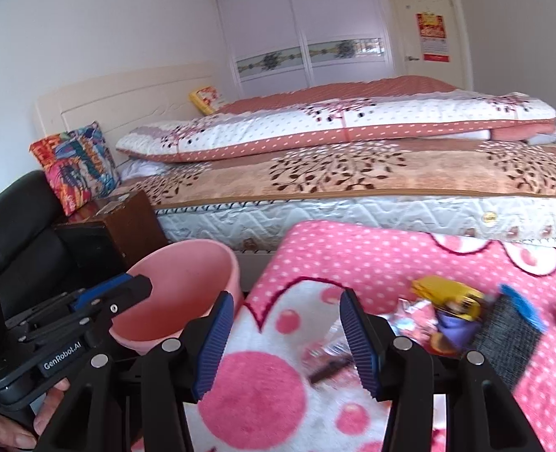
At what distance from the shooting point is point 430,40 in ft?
7.023

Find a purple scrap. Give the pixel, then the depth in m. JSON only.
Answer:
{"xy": [455, 326], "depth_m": 0.181}

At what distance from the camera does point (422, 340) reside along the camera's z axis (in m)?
0.194

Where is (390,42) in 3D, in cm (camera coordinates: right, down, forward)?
(114.4, -192.0, 196.4)

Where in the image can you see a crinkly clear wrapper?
[411, 315]

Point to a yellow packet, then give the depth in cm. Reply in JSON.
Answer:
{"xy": [448, 295], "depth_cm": 19.7}

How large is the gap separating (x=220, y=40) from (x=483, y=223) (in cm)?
293.0

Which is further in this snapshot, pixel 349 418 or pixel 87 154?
pixel 87 154

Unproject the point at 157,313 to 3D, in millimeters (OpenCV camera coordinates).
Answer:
(-223, 160, 416)

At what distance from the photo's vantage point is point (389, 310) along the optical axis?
0.259 m

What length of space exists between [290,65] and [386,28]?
1.127 meters

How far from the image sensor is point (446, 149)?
1.921ft

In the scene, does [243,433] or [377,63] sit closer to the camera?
[243,433]

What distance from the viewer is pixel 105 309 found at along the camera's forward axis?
0.129 m

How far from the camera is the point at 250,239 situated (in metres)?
0.736

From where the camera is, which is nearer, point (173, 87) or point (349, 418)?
point (349, 418)

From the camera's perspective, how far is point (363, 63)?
7.085 ft

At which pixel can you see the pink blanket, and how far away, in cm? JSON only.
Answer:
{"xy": [415, 249], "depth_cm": 32.1}

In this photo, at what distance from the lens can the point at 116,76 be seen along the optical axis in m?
1.080

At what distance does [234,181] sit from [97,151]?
29.65 inches

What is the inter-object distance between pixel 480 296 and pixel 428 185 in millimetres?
397
